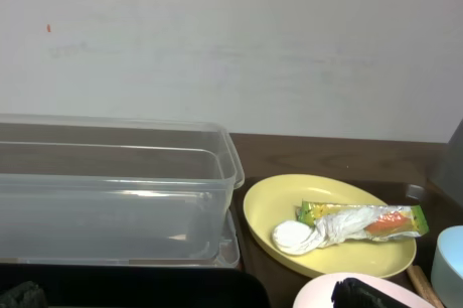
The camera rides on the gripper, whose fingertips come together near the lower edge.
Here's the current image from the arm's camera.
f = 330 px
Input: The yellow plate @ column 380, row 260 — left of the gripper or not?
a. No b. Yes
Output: a
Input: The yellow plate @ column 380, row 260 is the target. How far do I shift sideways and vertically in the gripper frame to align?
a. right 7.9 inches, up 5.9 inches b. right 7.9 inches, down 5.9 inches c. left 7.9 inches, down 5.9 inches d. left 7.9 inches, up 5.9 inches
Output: b
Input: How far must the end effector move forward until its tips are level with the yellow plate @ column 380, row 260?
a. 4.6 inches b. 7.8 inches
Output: b
